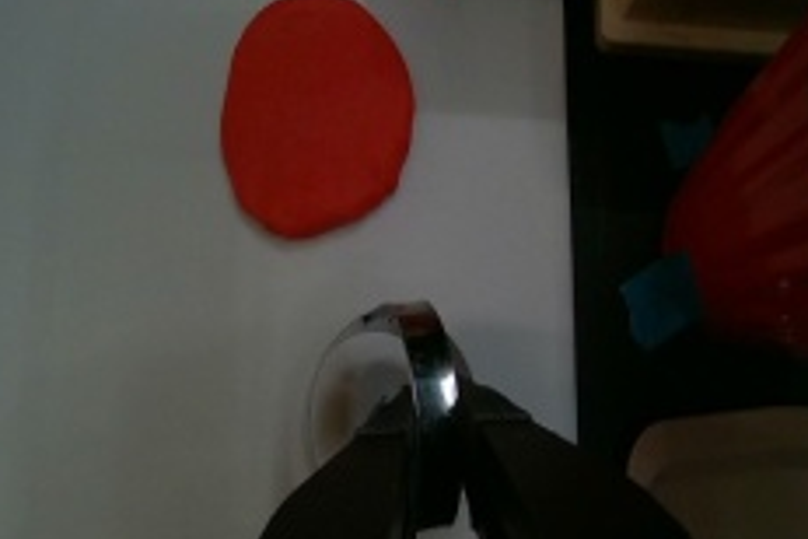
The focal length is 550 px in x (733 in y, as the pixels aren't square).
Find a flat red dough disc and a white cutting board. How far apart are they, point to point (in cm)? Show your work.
Flat red dough disc: pixel (316, 113), depth ≈ 22.6 cm
White cutting board: pixel (103, 425), depth ≈ 21.9 cm
Offset across the image ≈ 12.8 cm
Depth offset = 22.6 − 21.9 = 0.7 cm
Straight-line distance = √(offset across the image² + depth offset²) = √(12.8² + 0.7²) = 12.8 cm
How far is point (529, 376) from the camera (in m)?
0.229
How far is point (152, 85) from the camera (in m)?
0.236
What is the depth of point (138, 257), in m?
0.227
